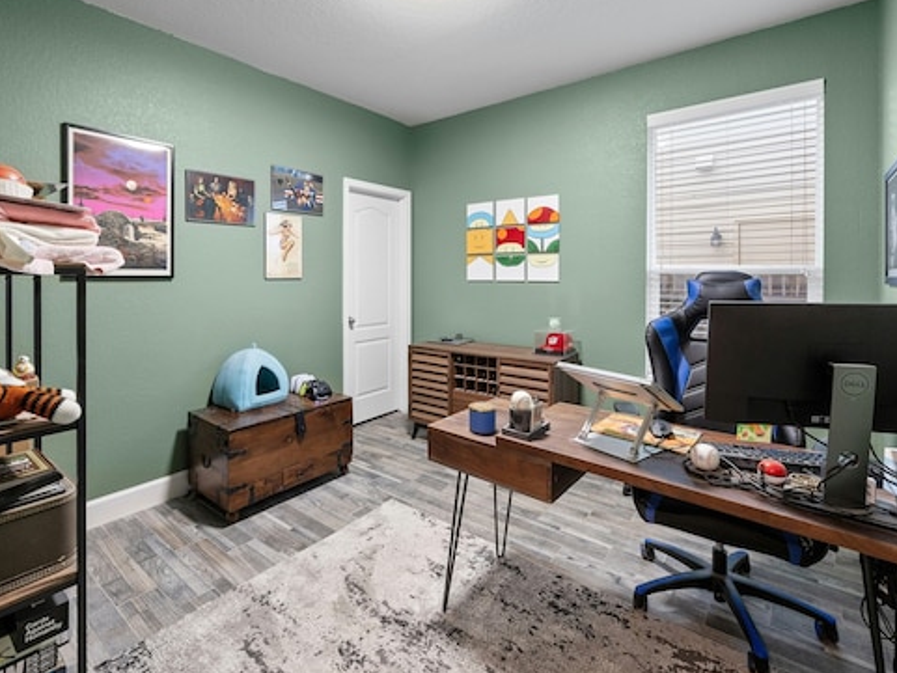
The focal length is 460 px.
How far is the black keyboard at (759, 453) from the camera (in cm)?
149.6
